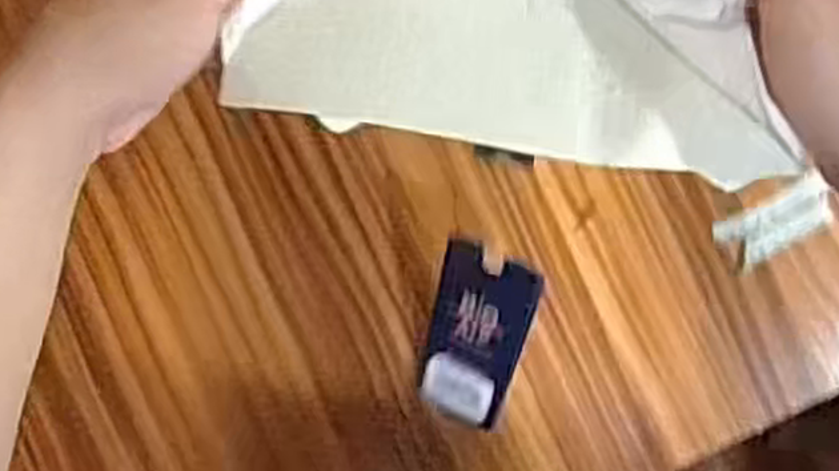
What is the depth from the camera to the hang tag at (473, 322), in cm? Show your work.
Edges: (507, 258), (453, 420)
True size across the line of sight ≈ 8.1 cm
Size in pixels = √((507 − 453)² + (420 − 258)²) = 171 px
Focal length ≈ 1050 px
Depth = focal length × true size ÷ size in pixels = 1050 × 8.1 ÷ 171 = 49.7 cm
